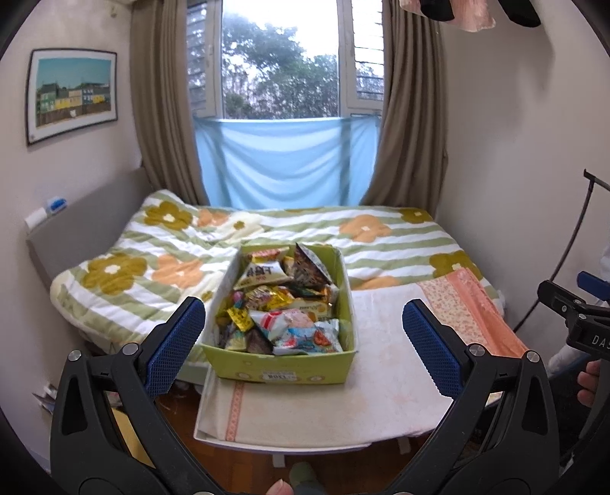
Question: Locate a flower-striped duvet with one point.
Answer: (381,244)

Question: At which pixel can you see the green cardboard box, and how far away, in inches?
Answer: (278,368), 12.6 inches

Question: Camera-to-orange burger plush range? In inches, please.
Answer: not in view

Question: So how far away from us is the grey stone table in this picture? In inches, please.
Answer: no grey stone table visible

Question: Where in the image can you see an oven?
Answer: not in frame

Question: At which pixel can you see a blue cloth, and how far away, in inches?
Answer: (282,164), 59.8 inches

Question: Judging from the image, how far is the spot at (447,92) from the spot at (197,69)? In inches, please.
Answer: 65.4 inches

